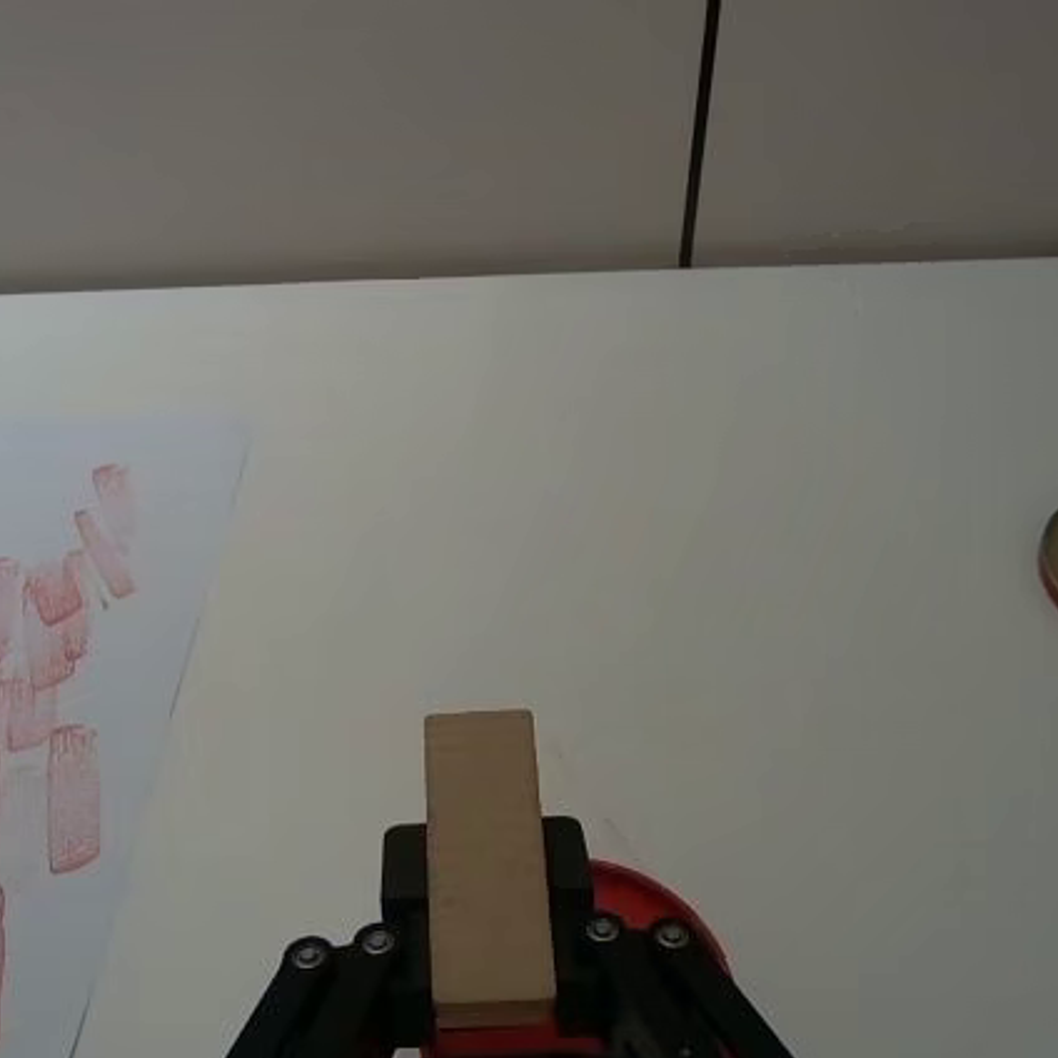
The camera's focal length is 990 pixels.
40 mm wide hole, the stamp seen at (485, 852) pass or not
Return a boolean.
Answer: True
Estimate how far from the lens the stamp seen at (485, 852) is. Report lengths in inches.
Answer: 6.0 in
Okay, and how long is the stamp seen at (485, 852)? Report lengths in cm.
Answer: 4.8 cm
